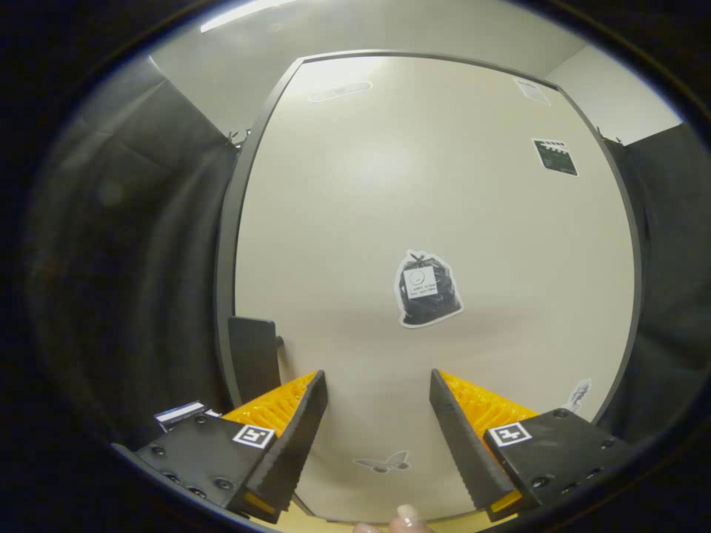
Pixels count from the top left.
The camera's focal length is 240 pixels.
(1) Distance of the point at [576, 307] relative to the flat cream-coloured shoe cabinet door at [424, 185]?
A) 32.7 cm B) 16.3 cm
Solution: B)
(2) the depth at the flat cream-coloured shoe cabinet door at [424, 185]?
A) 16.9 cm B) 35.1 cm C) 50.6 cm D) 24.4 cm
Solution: A)
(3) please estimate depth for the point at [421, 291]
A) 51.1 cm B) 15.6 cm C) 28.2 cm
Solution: B)
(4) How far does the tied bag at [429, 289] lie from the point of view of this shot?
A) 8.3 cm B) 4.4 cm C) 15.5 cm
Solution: C)
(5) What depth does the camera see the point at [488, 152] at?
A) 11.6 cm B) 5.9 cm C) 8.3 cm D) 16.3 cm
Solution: D)
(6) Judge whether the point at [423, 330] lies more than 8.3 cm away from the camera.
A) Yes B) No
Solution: A)
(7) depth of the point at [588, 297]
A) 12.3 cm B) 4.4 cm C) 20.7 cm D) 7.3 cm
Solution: A)
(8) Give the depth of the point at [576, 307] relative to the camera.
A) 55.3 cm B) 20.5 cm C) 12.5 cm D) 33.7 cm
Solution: C)
